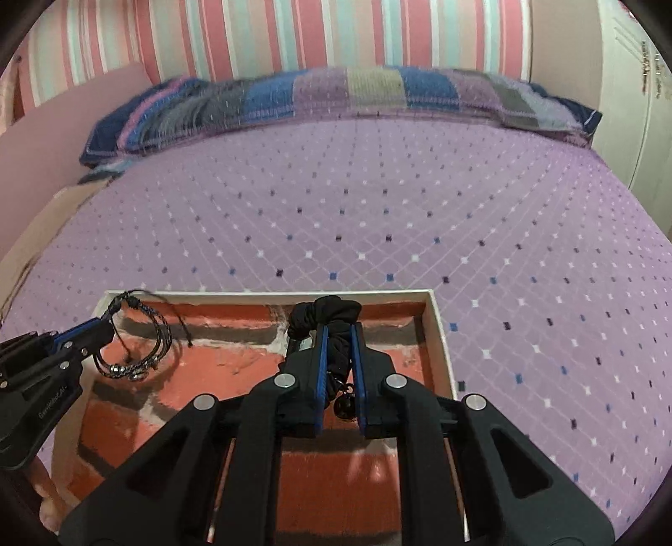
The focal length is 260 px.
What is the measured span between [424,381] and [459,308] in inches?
3.01

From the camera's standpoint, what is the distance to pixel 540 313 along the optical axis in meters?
0.187

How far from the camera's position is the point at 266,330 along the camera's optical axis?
0.207 m

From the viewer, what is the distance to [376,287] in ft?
0.757

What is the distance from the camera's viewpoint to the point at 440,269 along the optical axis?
0.238m

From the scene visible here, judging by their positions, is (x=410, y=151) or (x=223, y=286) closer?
(x=223, y=286)

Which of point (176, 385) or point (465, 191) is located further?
point (465, 191)

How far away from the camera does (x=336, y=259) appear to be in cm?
25.6

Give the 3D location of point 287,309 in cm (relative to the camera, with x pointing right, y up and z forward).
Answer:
(-3.8, -3.4, 20.4)

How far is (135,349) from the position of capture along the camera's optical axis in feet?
0.631

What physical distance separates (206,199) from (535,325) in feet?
1.553

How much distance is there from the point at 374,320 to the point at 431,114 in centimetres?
68.1

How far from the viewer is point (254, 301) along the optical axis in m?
0.199

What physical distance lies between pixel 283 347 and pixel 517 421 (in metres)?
0.194

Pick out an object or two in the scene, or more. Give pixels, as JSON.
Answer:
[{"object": "black cord bracelet", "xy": [165, 338]}]

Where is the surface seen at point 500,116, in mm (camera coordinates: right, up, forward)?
(520, 473, 587)

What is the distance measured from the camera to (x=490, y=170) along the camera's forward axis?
0.383m

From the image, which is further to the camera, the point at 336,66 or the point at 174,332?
the point at 336,66
